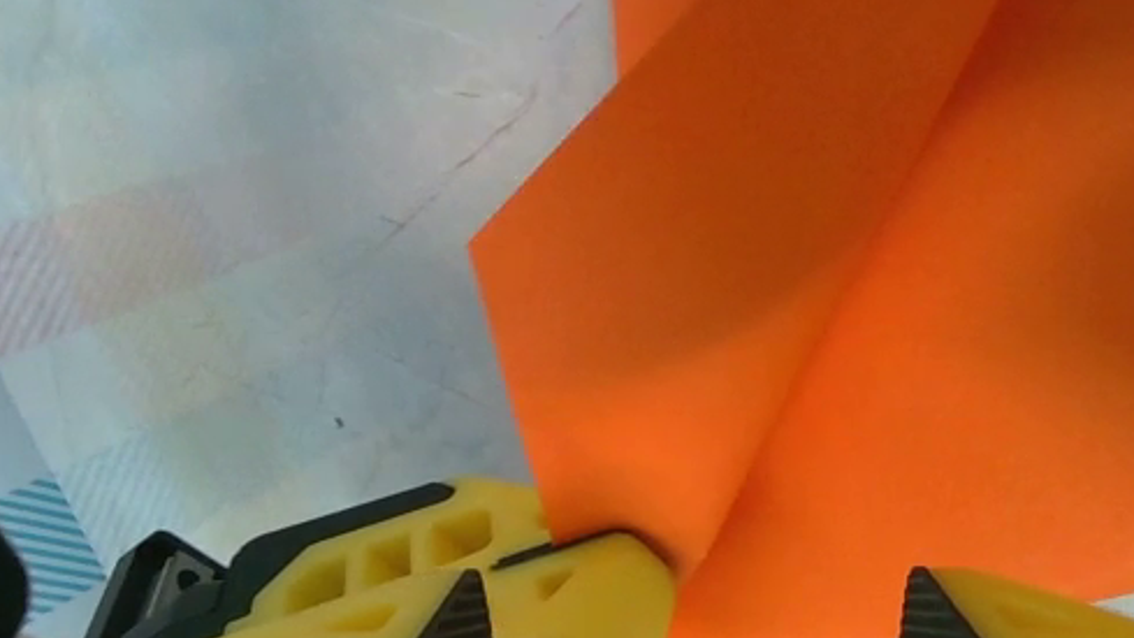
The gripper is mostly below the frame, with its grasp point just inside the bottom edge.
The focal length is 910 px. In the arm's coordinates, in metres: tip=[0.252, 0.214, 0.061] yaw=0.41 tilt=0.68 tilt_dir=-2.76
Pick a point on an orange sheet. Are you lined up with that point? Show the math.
Orange sheet: at (842, 316)
Spot straight below the gripper: (915, 403)
Offset right in the image ≈ -0.012 m
Offset up in the image ≈ 0.010 m
Image right, in the arm's axes = (cos(yaw), sin(yaw)) = (cos(0.41), sin(0.41)) = (0.917, 0.399)
Image up, in the arm's axes = (-sin(yaw), cos(yaw)) = (-0.399, 0.917)
Move = offset right * image right + offset up * image up = -0.012 * (0.917, 0.399) + 0.010 * (-0.399, 0.917) = (-0.015, 0.004) m
Goal = tip + move = (0.252, 0.214) + (-0.015, 0.004) = (0.237, 0.218) m
Length of the move = sqrt((-0.015)^2 + 0.004^2) = 0.016 m
Lined up (within 0.02 m)? 0.016 < 0.02, so yes
